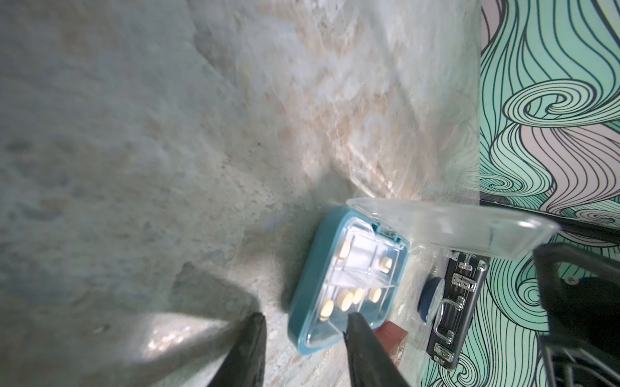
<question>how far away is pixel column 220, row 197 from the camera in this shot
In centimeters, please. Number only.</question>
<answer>7.7</answer>
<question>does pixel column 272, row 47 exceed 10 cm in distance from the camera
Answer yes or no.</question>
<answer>no</answer>
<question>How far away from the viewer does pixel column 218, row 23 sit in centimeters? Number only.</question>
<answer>6.5</answer>
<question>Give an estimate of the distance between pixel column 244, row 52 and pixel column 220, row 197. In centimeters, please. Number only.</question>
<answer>4.7</answer>
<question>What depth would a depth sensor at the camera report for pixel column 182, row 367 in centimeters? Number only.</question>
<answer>7.9</answer>
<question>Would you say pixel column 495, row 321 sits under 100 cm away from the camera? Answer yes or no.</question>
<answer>yes</answer>
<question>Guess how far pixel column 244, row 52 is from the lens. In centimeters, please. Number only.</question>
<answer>7.3</answer>
